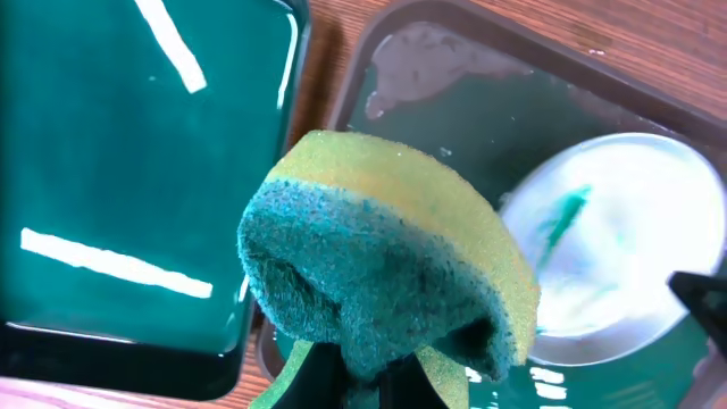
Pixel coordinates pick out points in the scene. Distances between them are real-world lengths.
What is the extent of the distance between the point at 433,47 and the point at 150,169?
19.6 centimetres

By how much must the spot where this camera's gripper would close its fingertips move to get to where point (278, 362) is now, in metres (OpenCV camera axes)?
(-0.066, 0.089, 0.192)

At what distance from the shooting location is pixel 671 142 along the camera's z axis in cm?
24.8

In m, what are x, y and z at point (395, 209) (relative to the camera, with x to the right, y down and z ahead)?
(0.006, 0.001, 0.066)

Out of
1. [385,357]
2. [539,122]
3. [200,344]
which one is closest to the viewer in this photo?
[385,357]

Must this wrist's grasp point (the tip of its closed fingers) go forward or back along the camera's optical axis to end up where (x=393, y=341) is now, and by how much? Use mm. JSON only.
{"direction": "back", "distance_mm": 24}

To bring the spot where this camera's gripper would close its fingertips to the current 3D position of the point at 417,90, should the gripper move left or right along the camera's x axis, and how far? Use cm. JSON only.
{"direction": "right", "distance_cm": 3.5}

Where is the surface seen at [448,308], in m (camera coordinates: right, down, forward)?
(0.016, 0.020, 0.070)

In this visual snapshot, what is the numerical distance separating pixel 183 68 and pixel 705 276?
1.296 feet

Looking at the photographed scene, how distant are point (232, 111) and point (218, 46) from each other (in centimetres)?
3.8

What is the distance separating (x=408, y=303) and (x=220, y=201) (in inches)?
8.08

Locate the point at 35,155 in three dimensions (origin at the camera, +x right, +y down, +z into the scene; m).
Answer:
(-0.204, -0.031, 0.226)

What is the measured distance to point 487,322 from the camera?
7.3cm

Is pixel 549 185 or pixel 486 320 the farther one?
pixel 549 185

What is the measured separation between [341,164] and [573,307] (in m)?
0.298

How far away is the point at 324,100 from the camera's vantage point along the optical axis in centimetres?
23.5

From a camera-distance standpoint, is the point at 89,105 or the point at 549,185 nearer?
the point at 89,105

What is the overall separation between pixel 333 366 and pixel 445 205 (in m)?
0.038

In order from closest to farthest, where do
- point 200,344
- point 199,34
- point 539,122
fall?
1. point 199,34
2. point 539,122
3. point 200,344

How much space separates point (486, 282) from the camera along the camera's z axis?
2.67 inches

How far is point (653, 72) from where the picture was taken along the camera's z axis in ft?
0.817

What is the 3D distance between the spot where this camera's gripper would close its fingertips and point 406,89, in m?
0.179

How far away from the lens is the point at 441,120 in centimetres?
24.4

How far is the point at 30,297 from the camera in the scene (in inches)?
9.98

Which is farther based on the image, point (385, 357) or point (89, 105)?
point (89, 105)

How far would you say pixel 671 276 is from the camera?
291 mm

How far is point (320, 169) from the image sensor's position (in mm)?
72
